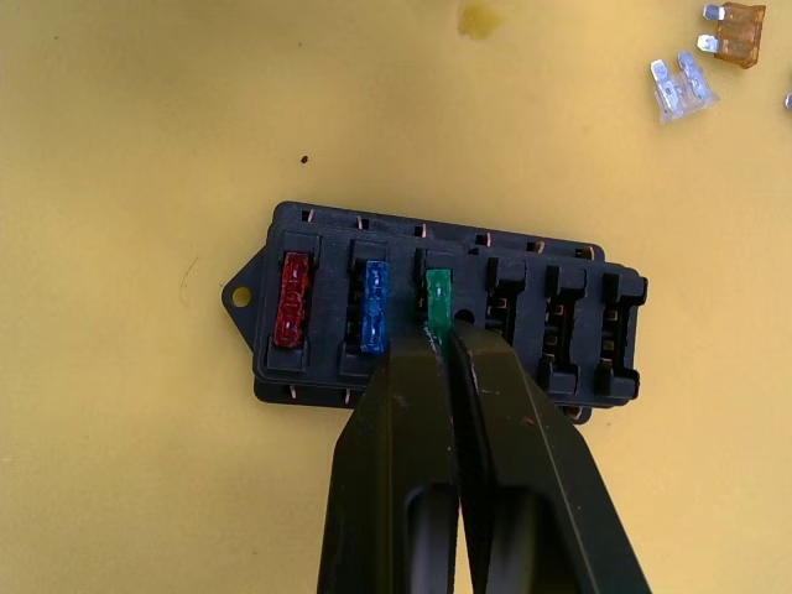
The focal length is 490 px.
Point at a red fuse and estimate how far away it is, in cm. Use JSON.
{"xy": [292, 301], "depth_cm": 10.6}
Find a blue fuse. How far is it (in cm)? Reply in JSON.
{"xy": [375, 311], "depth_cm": 10.7}
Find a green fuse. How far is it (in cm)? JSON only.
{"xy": [437, 298], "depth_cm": 10.5}
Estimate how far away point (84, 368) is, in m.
0.12
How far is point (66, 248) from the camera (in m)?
0.12
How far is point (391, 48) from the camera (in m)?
0.13
